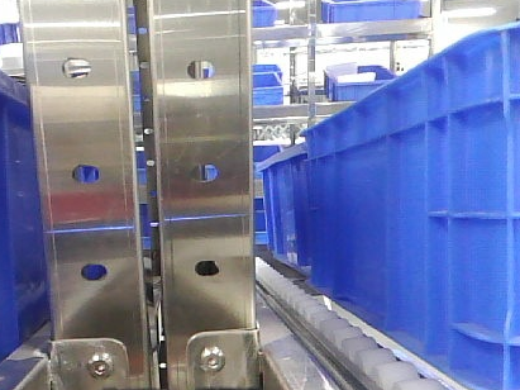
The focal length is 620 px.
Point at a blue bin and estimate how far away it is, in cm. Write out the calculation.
Position in the image: (451, 204)
Endpoints: (448, 48), (448, 371)
Span in the image = 371 - 48 = 323 px
Real span: about 15.0 cm
Depth = focal length * real span / span in the image = 620 * 15.0 / 323 = 28.8 cm
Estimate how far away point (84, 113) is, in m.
0.285
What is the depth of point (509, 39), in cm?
24.7
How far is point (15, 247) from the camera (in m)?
0.365
